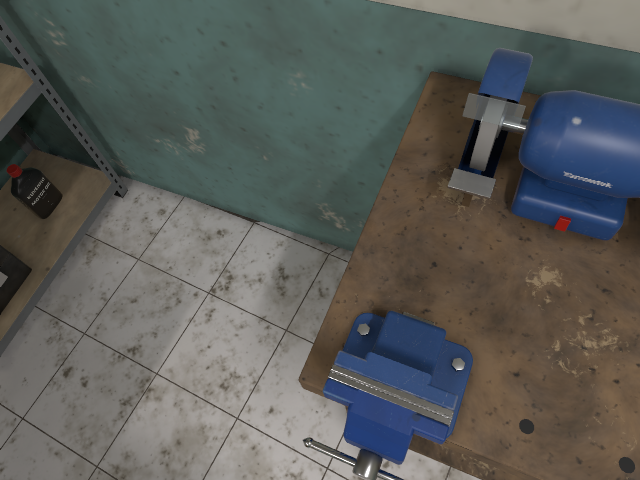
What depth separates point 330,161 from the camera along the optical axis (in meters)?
1.379

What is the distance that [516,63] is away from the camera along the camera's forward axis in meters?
0.676

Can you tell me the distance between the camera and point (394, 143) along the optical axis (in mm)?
1210

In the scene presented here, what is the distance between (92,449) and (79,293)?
20.94 inches

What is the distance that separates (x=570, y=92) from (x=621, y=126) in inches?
3.17

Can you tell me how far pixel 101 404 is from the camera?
5.334ft

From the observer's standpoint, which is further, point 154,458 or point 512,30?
point 154,458

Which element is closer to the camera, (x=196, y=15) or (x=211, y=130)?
(x=196, y=15)

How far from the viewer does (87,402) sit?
1633 mm

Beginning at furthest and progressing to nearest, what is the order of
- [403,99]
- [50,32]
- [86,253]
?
[86,253]
[50,32]
[403,99]

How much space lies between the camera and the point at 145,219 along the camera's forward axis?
1.941 metres

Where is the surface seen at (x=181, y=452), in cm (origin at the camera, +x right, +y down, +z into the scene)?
(-40.7, 62.4, 153.6)

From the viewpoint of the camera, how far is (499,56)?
27.01 inches

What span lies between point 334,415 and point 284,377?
19.1 cm

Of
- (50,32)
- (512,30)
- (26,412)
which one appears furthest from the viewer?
(26,412)

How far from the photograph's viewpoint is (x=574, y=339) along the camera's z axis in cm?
71.8

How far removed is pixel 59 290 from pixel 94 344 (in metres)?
0.262

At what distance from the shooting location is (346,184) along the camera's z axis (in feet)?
4.740

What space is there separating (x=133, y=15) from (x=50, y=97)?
518 mm

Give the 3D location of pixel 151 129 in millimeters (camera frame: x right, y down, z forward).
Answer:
(-523, -343, 1624)

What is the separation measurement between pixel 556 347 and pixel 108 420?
137.4 centimetres

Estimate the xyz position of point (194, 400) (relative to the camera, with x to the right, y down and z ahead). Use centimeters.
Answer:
(-38.5, 49.2, 160.5)

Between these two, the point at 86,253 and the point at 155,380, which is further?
the point at 86,253
